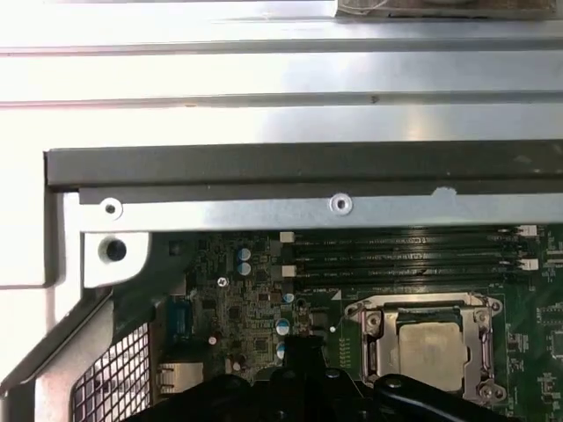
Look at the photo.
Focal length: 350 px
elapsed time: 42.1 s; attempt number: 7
Q1. the depth at the cpu at 428,343?
A1. 0.215 metres

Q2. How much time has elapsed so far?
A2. 42.1 s

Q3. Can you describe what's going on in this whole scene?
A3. A green computer motherboard sits inside a metal frame, with a square processor in its socket and a row of dark memory slots above it. Dark gripper parts reach in from the bottom edge, and a ridged, shiny metal surface fills the top. A patch of metal mesh shows at the lower left.

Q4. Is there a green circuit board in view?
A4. Yes, there is.

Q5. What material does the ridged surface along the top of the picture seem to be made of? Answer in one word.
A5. Metal

